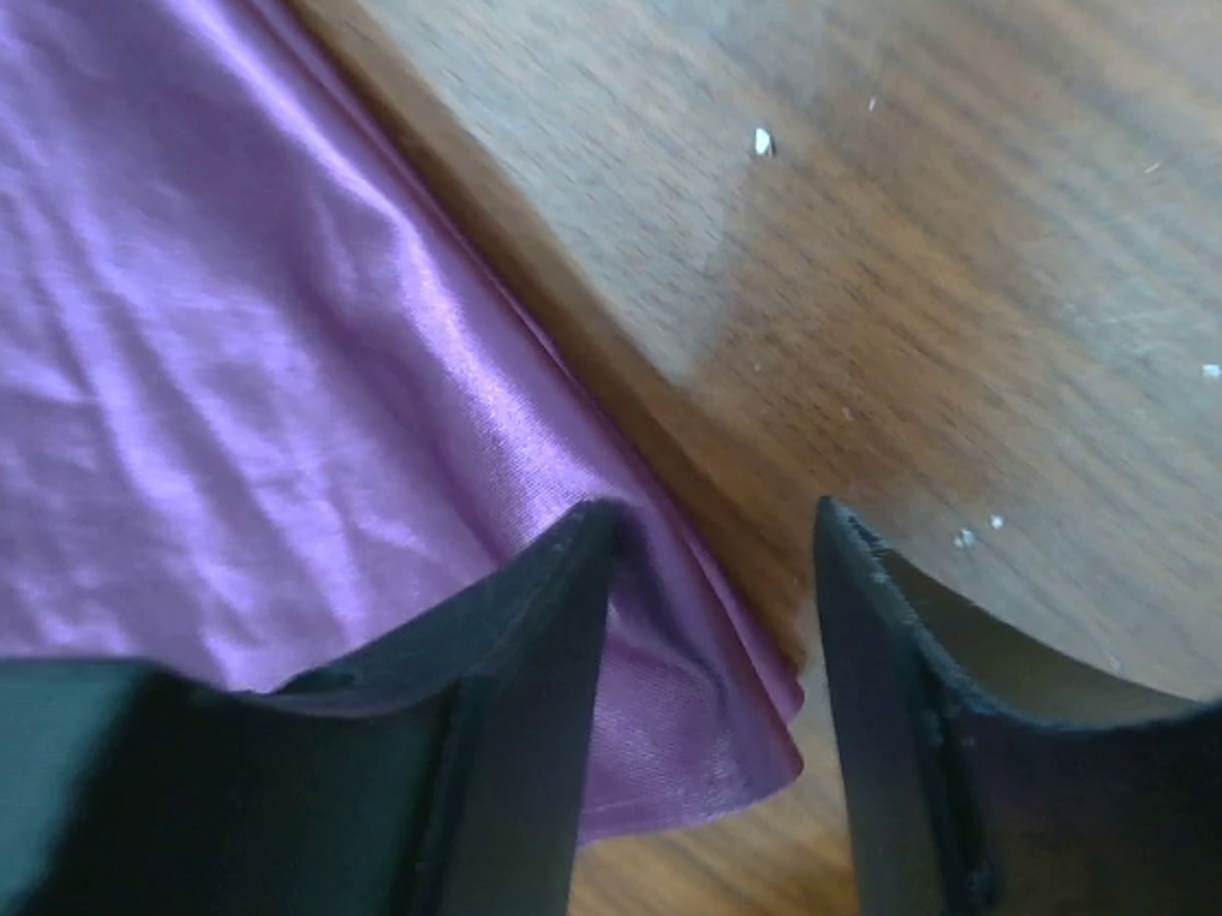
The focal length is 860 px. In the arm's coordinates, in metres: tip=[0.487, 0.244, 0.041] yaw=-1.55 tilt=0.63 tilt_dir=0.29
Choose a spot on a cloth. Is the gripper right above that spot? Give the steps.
Cloth: pixel (289, 423)
Where the gripper would land: (732, 475)
Gap right in the image ≈ -0.101 m
Gap up in the image ≈ 0.004 m
Image right, in the arm's axes = (cos(yaw), sin(yaw)) = (cos(-1.55), sin(-1.55)) = (0.021, -1.000)
Image up, in the arm's axes = (-sin(yaw), cos(yaw)) = (1.000, 0.021)
Move = gap right × image right + gap up × image up = -0.101 × (0.021, -1.000) + 0.004 × (1.000, 0.021) = (0.002, 0.101) m
Goal = tip + move = (0.487, 0.244) + (0.002, 0.101) = (0.489, 0.345) m
Distance to move = √(0.002² + 0.101²) = 0.101 m
Lined up (within 0.02 m)? 0.101 ≥ 0.02, so no
